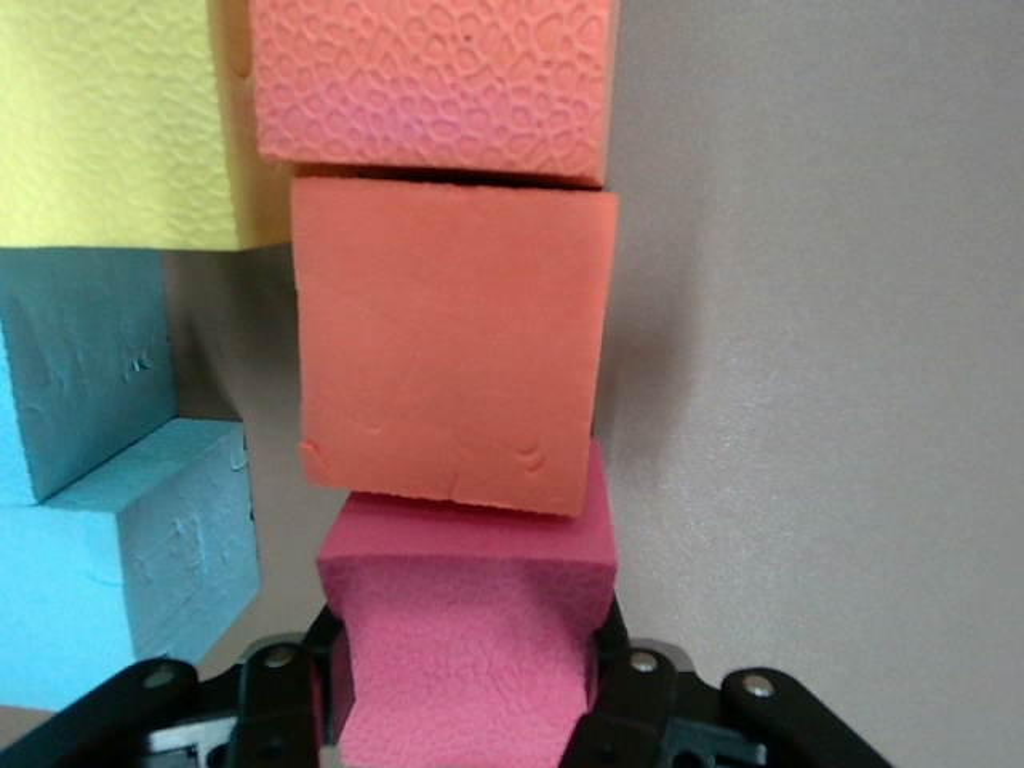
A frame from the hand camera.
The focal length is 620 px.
Prompt: Width of the orange block at [453, 300] please. Use metres.
Response: 0.055 m

Prompt: Based on this photo, what's the distance between the orange block at [453, 300] and the pink block at [471, 607]? Use metres.
Response: 0.063 m

